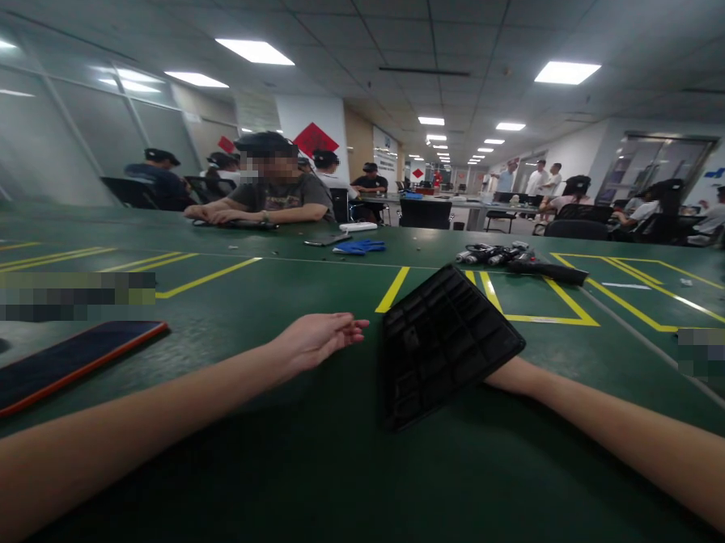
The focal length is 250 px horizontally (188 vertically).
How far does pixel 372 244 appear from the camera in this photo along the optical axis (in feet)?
2.841

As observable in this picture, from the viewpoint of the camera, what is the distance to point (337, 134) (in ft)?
18.171

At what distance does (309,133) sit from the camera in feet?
18.996

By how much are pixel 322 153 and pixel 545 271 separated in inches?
101.70

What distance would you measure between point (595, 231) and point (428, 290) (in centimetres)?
169.2

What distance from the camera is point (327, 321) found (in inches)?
13.18

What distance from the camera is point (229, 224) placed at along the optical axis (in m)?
1.239

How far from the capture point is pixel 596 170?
193.53 inches

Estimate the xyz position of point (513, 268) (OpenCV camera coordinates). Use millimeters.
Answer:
(398, -12, 587)

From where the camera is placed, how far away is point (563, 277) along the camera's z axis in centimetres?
52.4

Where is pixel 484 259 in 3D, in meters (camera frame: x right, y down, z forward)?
(0.351, -0.048, 0.667)

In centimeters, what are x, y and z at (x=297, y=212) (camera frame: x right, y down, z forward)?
(-27.1, -35.4, 129.7)

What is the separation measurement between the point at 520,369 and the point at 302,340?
0.236 metres

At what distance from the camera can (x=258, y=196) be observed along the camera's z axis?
5.040ft

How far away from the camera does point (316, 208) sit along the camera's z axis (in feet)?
4.501
